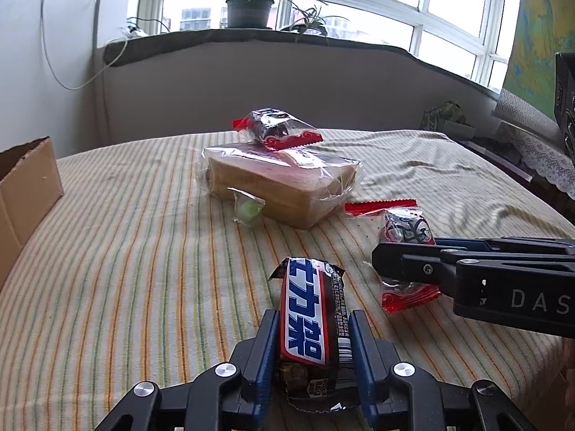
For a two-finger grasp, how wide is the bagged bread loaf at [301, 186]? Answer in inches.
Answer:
Around 1.9 in.
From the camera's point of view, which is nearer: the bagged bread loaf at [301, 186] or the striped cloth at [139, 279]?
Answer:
The striped cloth.
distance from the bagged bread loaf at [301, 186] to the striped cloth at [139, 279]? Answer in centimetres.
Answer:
Around 11.4 cm.
